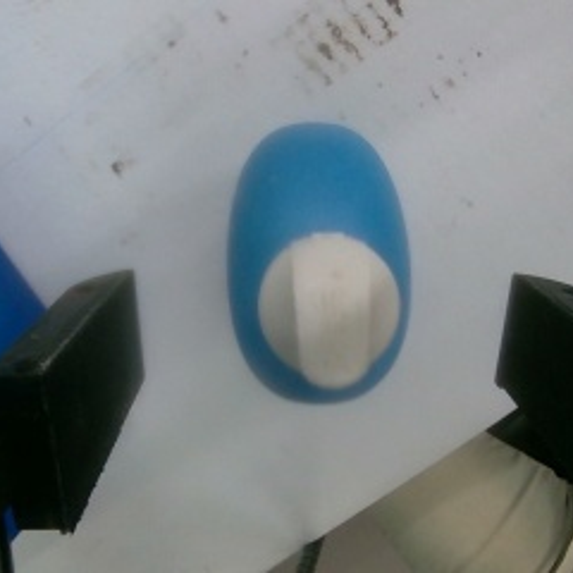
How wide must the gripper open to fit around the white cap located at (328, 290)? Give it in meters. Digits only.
0.032
